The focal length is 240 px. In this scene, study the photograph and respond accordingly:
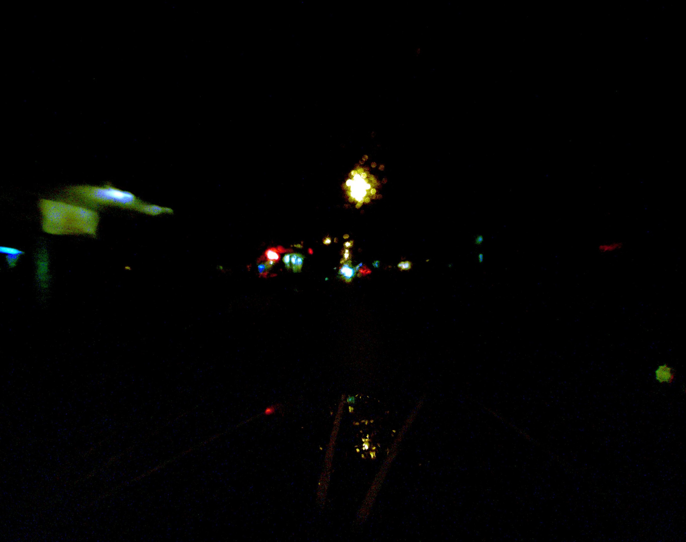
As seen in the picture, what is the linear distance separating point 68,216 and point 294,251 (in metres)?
19.2

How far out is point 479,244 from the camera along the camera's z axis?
16.7 meters

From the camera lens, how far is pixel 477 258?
689 inches

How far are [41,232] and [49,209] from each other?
2.00 feet

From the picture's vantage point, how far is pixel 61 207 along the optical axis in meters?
6.16

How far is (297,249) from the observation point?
30.1 m

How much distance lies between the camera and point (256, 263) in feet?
62.8

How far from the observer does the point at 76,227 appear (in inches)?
257

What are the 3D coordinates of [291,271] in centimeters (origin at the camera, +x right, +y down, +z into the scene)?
(-692, -34, 3149)

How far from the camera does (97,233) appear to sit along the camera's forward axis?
23.0 feet

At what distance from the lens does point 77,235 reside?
256 inches

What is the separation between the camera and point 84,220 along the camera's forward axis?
6.68m

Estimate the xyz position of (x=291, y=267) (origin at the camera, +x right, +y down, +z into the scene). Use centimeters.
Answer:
(-690, -86, 3131)

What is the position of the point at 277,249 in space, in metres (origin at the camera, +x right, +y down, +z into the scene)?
(-6.22, -2.21, 22.45)
